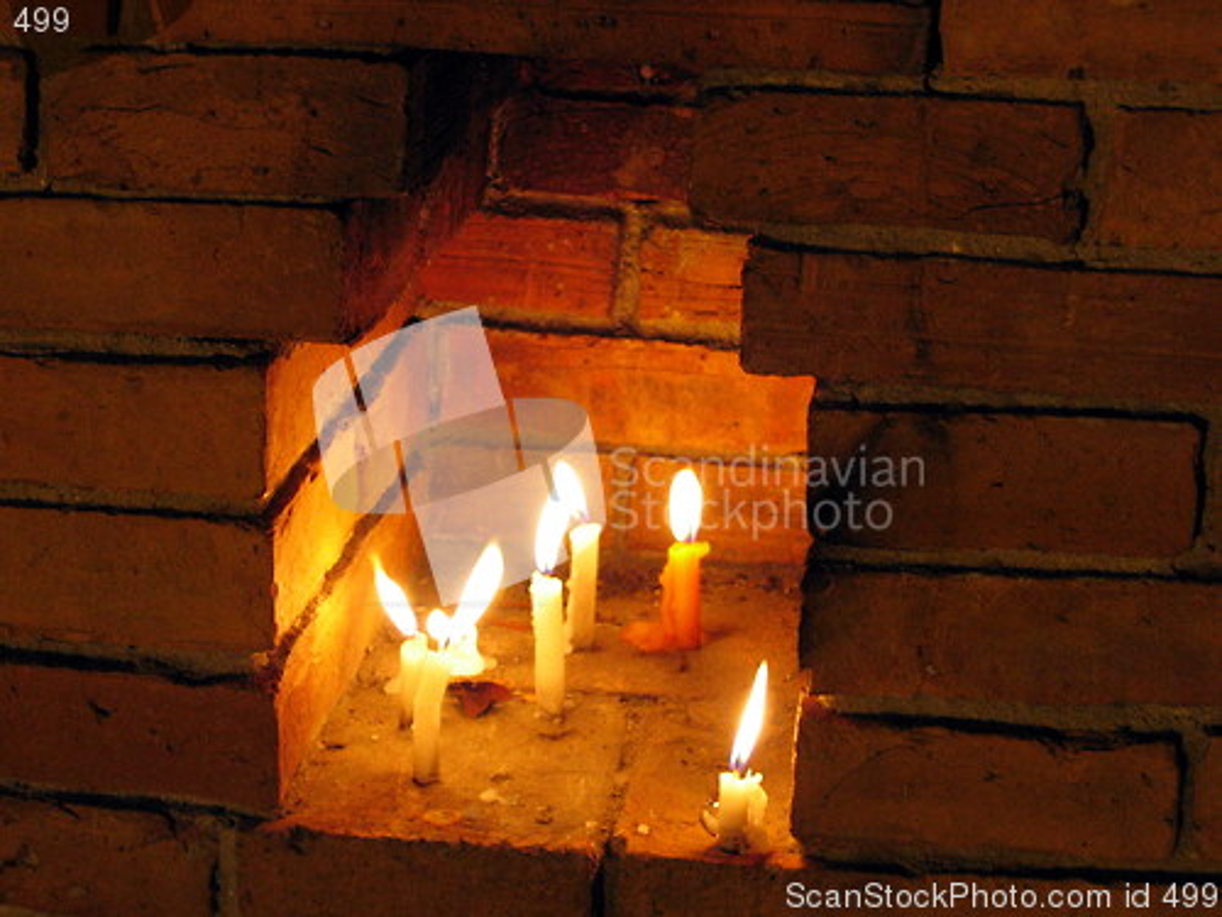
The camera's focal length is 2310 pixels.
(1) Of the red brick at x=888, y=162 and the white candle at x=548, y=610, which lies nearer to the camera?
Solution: red brick
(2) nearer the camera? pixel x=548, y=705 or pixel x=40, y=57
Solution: pixel x=40, y=57
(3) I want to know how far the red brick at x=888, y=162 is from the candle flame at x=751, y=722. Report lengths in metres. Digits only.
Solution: 0.36
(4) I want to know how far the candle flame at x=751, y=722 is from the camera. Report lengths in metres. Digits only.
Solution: 1.38
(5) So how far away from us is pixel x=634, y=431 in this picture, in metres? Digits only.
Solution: 1.68
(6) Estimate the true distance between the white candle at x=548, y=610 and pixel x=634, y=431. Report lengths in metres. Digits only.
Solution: 0.25
